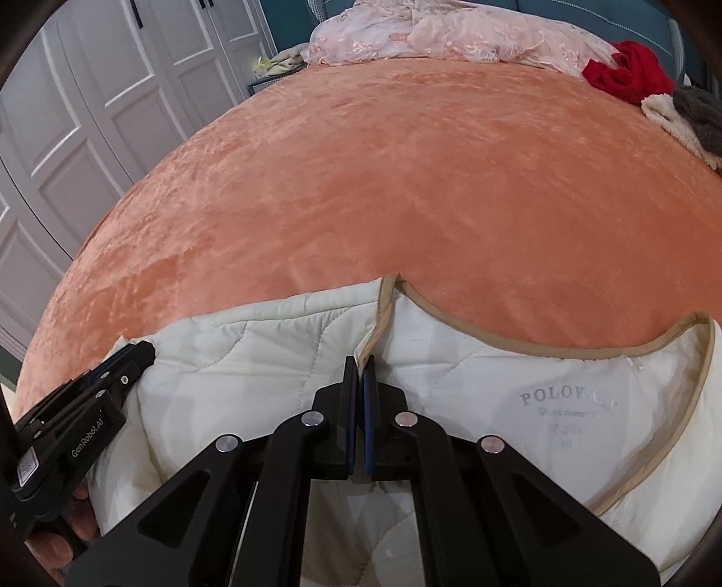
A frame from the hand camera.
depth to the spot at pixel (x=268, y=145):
30 cm.
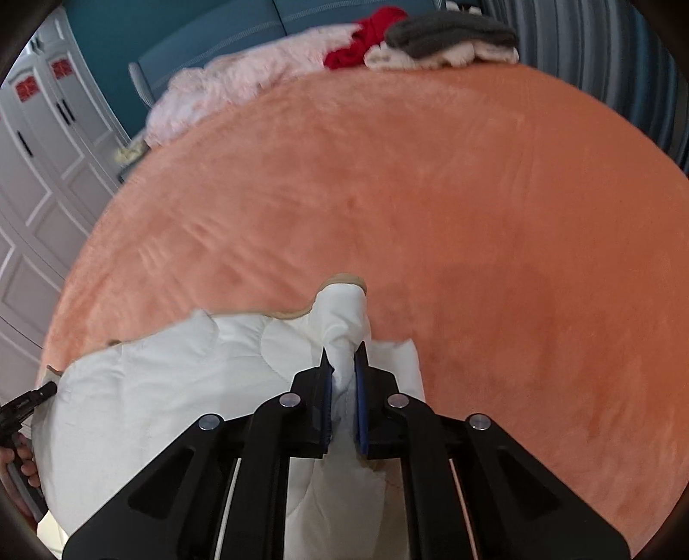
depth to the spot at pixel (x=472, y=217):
23 cm.
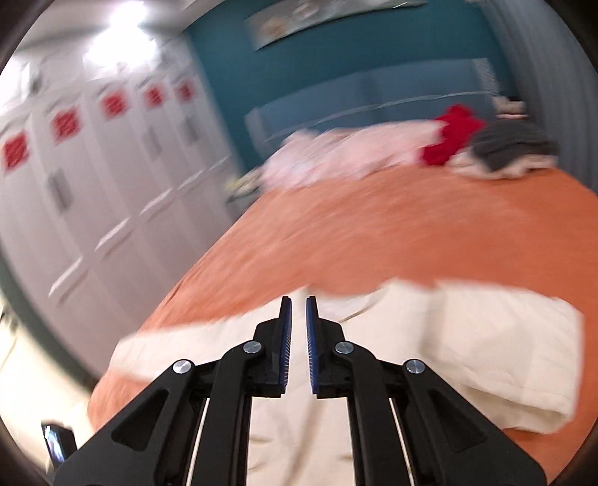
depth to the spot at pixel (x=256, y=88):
163 cm.
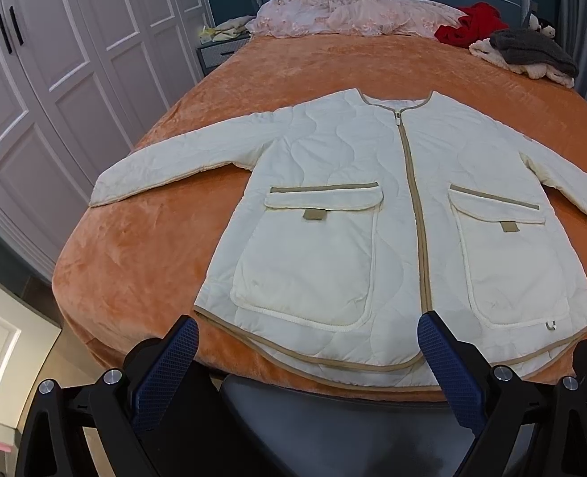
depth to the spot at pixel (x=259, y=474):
23 cm.
